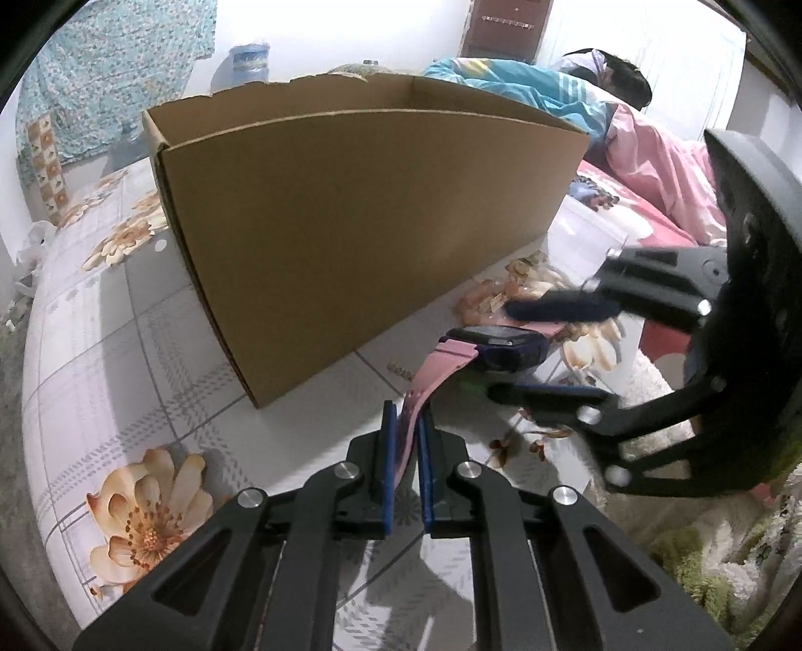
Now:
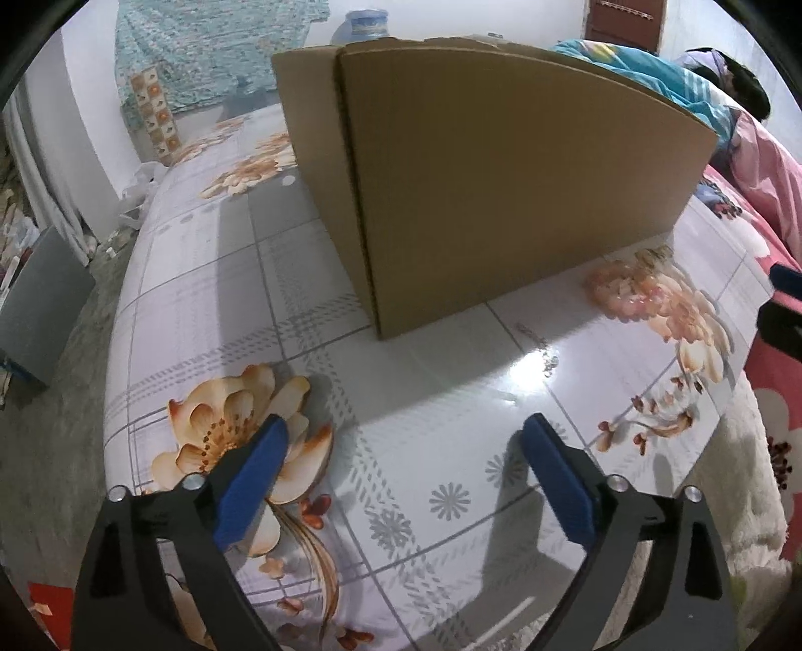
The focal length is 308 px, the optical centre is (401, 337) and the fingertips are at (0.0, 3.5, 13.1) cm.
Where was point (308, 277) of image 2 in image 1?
[185, 351]
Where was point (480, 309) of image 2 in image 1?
[350, 358]
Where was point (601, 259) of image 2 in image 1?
[471, 281]
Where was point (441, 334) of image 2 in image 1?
[316, 392]
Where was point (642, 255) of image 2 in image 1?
[514, 267]
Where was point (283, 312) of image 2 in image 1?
[168, 390]
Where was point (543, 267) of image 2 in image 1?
[406, 305]
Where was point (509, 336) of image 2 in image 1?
[382, 380]
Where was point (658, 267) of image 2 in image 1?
[531, 274]
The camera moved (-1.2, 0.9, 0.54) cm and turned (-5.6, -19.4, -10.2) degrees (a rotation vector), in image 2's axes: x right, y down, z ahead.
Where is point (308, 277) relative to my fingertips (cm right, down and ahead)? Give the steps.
Match in image 1: (185, 351)
Lens distortion: large, but it has little effect on this depth
Without the rotation = (185, 351) rotated by (5.6, 19.4, 10.2) degrees = (317, 296)
Disparity in y = 296 - 277 = 19 px
Pixels from centre = 296 - 337 = -41 px
Depth = (focal length * move down - pixels from centre * move ahead) / disparity = (308 * 0.9 - (-41) * 0.54) / 19 = (277.2 - (-22.14)) / 19 = 299.34 / 19 = 15.8 cm
Right of the camera ≈ -4.9 cm
Down from the camera ≈ -3.2 cm
From the fingertips = (right, down, depth) - fingertips = (-4.9, -3.2, 15.8) - (0.0, 3.5, 13.1) = (-4.9, -6.7, 2.7) cm
Between the fingers? no
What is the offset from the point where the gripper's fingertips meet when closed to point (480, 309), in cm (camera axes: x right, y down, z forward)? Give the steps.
Match in image 1: (350, 358)
Lens distortion: too large to triangulate
Depth ≈ 14.6 cm
Right of the camera = (x - centre x) * depth / focal length = (480 - 401) * 14.6 / 308 = 3.7 cm
Down from the camera = (y - centre y) * depth / focal length = (309 - 337) * 14.6 / 308 = -1.3 cm
From the fingertips = (right, down, depth) - fingertips = (3.7, -1.3, 14.6) - (0.0, 3.5, 13.1) = (3.7, -4.8, 1.5) cm
Between the fingers? no
